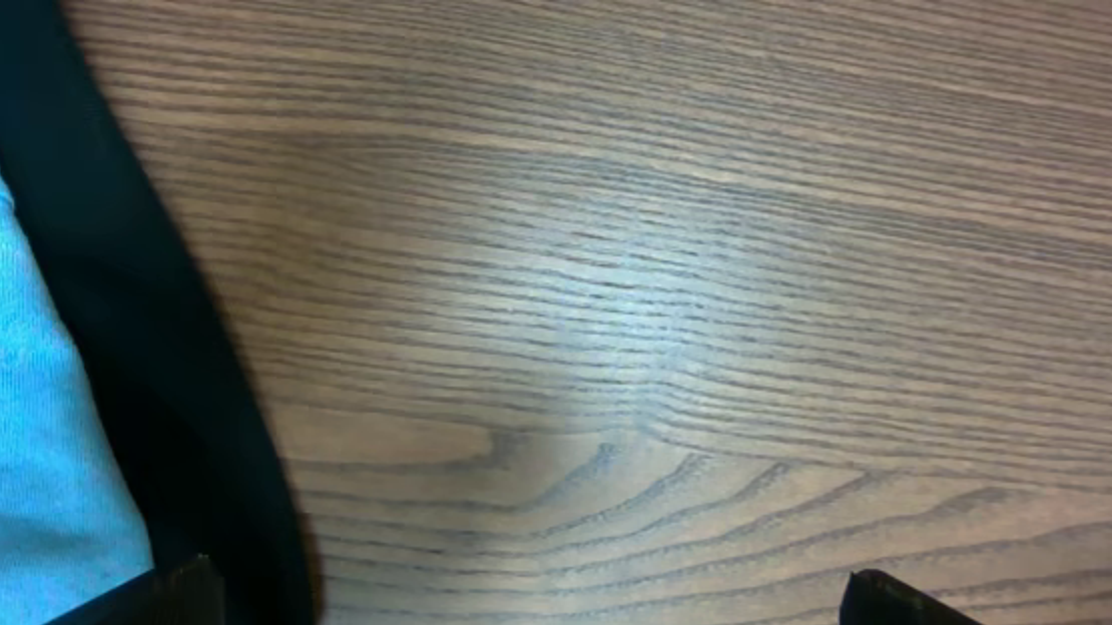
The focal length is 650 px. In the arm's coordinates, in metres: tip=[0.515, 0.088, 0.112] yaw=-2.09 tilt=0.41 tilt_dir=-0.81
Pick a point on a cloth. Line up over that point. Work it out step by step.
Cloth: pixel (19, 529)
Going straight down, the gripper lands at: (488, 444)
Gap right in the picture ≈ -0.118 m
Gap up in the picture ≈ -0.012 m
Picture right, in the arm's axes = (cos(yaw), sin(yaw)) = (cos(-2.09), sin(-2.09)) = (-0.496, -0.868)
Picture up, in the arm's axes = (-sin(yaw), cos(yaw)) = (0.868, -0.496)
Move = gap right × picture right + gap up × picture up = -0.118 × (-0.496, -0.868) + (-0.012) × (0.868, -0.496) = (0.048, 0.108) m
Goal = tip + move = (0.515, 0.088) + (0.048, 0.108) = (0.563, 0.196) m
Length of the move = √(0.048² + 0.108²) = 0.118 m
Lined up before the move (within 0.02 m)? 0.118 ≥ 0.02, so no
